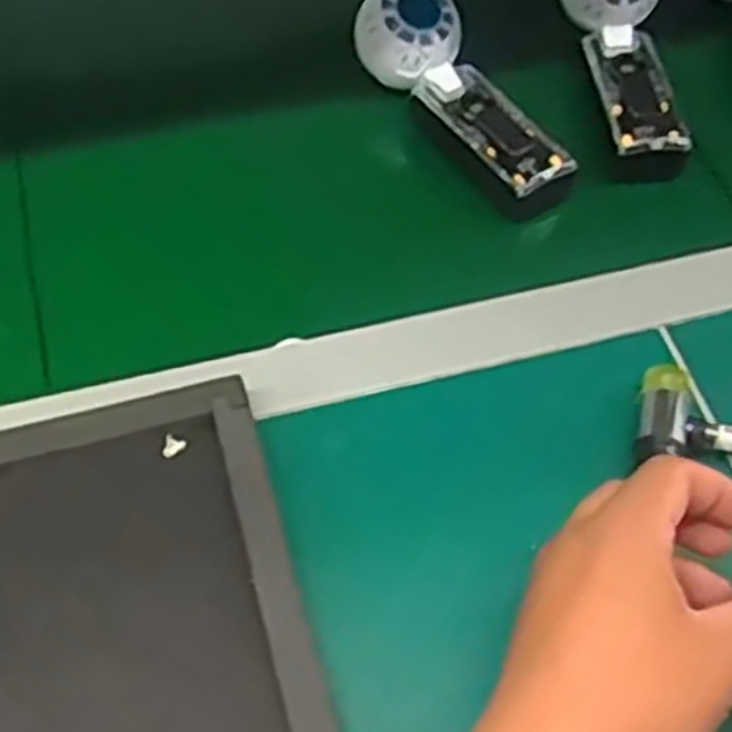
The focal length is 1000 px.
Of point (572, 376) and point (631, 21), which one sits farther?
point (631, 21)

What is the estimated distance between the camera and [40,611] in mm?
435

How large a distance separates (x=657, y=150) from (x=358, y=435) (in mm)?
251

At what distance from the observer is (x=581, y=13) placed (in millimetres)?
637

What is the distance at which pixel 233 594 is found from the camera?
43.5cm

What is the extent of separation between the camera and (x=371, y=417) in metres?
0.502

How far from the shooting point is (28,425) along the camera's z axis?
478 millimetres

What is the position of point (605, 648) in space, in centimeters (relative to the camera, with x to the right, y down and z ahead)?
(8.2, 9.6, 34.1)

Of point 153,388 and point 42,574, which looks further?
point 153,388

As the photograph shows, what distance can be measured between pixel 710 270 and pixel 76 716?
0.396 m

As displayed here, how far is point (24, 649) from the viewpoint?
1.394 feet

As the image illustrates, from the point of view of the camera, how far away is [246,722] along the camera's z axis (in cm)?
40.3

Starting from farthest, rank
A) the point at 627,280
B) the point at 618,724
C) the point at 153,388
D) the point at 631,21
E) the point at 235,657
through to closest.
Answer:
1. the point at 631,21
2. the point at 627,280
3. the point at 153,388
4. the point at 235,657
5. the point at 618,724

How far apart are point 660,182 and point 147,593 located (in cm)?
37.9

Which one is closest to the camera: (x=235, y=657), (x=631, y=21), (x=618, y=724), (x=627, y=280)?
(x=618, y=724)

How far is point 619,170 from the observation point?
60.0 cm

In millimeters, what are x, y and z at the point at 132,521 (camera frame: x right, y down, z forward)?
(-107, 71, 458)

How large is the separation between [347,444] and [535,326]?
0.125m

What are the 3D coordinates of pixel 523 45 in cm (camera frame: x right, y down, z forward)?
(14.6, -29.8, 93.3)

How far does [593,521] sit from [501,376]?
0.148m

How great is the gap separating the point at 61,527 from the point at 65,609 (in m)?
0.039

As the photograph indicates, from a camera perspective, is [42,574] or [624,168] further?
[624,168]

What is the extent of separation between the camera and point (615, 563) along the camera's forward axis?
0.362m
